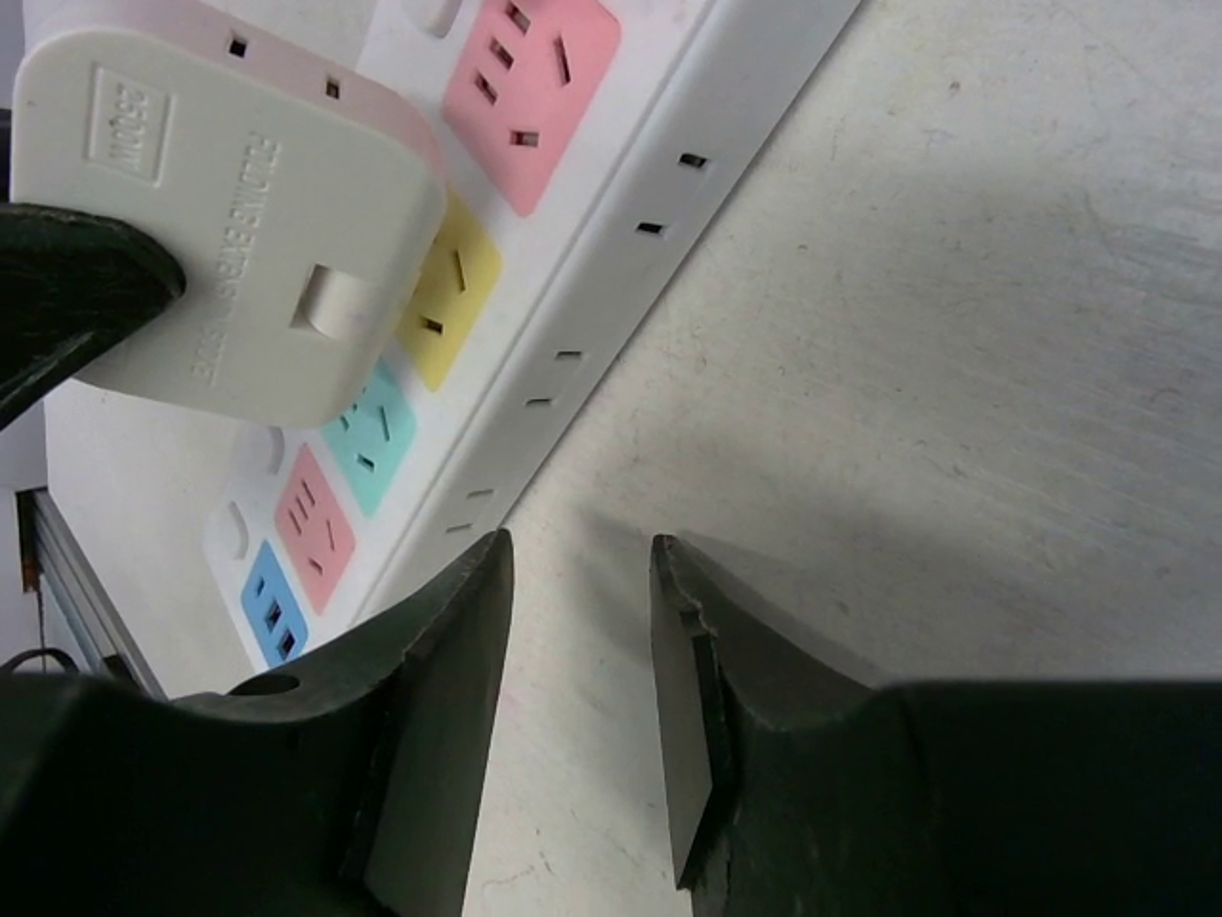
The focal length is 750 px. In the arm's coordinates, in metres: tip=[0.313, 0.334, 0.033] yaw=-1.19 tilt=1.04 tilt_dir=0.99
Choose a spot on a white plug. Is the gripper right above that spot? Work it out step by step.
White plug: pixel (277, 170)
Going straight down, the gripper lands at: (632, 542)
Error right in the image ≈ -0.006 m
Error up in the image ≈ 0.064 m
Image right, in the arm's axes = (cos(yaw), sin(yaw)) = (cos(-1.19), sin(-1.19)) = (0.372, -0.928)
Image up, in the arm's axes = (-sin(yaw), cos(yaw)) = (0.928, 0.372)
Move = error right * image right + error up * image up = -0.006 * (0.372, -0.928) + 0.064 * (0.928, 0.372) = (0.057, 0.029) m
Target = tip + move = (0.313, 0.334) + (0.057, 0.029) = (0.370, 0.363) m
Length of the move = sqrt(0.057^2 + 0.029^2) = 0.064 m
Lined up (within 0.02 m)? 0.064 >= 0.02, so no
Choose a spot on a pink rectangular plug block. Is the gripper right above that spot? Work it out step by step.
Pink rectangular plug block: pixel (537, 56)
Going straight down, the gripper lands at: (632, 542)
Error right in the image ≈ 0.009 m, after correcting for the viewing angle (in raw pixels, the point is left of the landing spot)
Error up in the image ≈ 0.086 m
Image right, in the arm's axes = (cos(yaw), sin(yaw)) = (cos(-1.19), sin(-1.19)) = (0.372, -0.928)
Image up, in the arm's axes = (-sin(yaw), cos(yaw)) = (0.928, 0.372)
Move = error right * image right + error up * image up = 0.009 * (0.372, -0.928) + 0.086 * (0.928, 0.372) = (0.083, 0.024) m
Target = tip + move = (0.313, 0.334) + (0.083, 0.024) = (0.396, 0.358) m
Length of the move = sqrt(0.083^2 + 0.024^2) = 0.086 m
Lined up (within 0.02 m)? 0.086 >= 0.02, so no
